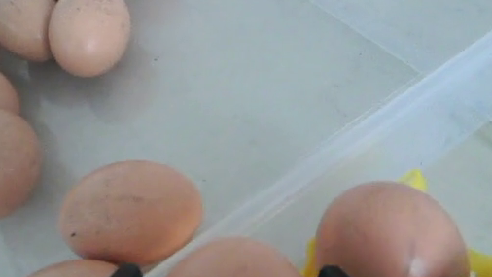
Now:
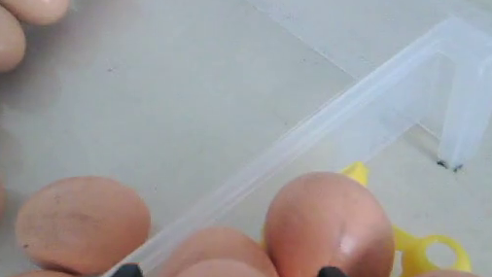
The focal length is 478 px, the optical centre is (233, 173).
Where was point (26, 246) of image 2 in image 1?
[73, 235]
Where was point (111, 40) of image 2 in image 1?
[155, 30]
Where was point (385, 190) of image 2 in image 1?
[456, 191]
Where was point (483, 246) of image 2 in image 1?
out of view
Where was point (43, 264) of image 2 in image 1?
[88, 254]
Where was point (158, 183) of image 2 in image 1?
[205, 176]
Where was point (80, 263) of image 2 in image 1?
[128, 254]
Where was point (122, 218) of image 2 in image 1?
[174, 207]
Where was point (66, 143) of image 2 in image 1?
[108, 132]
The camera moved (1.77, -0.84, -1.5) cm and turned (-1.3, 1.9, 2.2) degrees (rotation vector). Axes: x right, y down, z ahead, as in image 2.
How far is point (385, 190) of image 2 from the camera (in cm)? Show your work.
Same point in image 1: (456, 191)
Lens distortion: small
Without the rotation = (456, 191) rotated by (1.3, -1.9, -2.2) degrees = (437, 172)
Disparity in x = 437 - 385 = 52 px
Pixels from centre = 437 - 233 = 204 px
Depth = (focal length × move right - pixels from centre × move ahead) / disparity = (478 × 1.77 - 204 × (-1.5)) / 52 = (846.06 - (-306)) / 52 = 1152.06 / 52 = 22.2 cm
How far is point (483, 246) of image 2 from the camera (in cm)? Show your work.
Same point in image 1: out of view, so can't triangulate
Depth ≈ 20.0 cm
